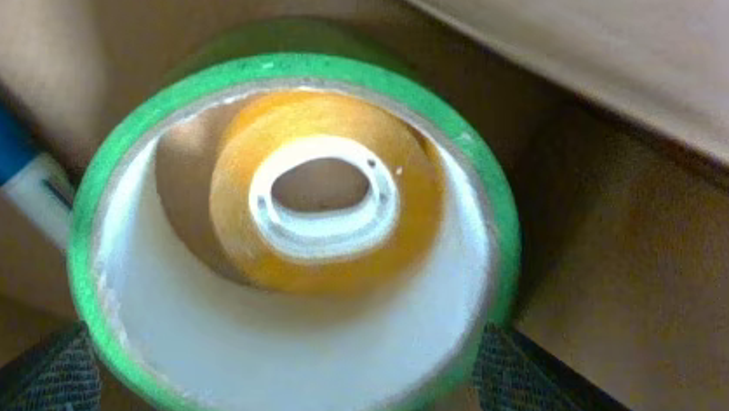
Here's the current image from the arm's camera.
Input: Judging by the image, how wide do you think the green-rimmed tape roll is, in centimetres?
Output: Approx. 8.9 cm.
